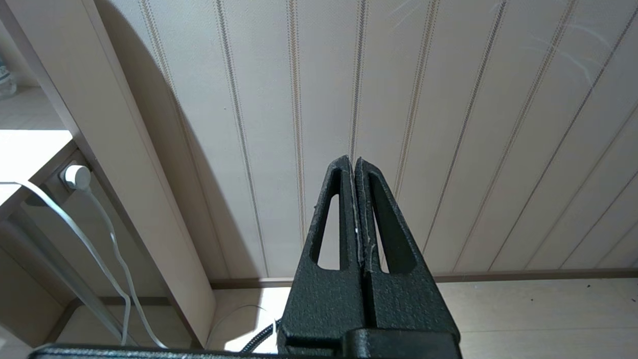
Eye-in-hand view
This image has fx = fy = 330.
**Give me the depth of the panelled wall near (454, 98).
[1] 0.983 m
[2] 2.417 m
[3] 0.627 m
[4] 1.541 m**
3

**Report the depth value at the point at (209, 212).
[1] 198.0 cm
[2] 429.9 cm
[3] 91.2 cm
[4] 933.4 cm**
3

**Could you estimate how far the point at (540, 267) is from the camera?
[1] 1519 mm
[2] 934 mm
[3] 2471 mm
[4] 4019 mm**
2

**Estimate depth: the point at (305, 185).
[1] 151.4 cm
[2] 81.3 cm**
2

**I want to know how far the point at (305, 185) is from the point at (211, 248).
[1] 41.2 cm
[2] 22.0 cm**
1

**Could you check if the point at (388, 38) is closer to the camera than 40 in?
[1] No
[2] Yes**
2

